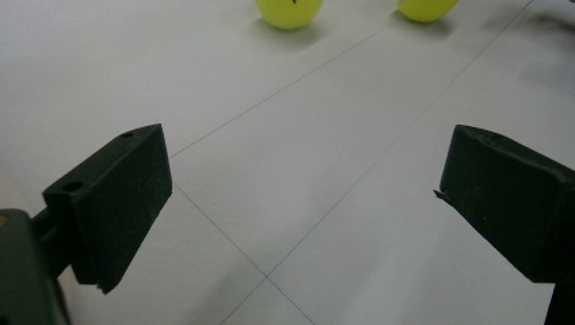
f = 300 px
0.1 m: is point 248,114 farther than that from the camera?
yes
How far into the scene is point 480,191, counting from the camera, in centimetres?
8.0
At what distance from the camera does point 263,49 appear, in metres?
0.263
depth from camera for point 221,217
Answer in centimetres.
15.4
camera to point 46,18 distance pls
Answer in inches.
10.3
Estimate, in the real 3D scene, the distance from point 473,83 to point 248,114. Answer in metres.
0.204
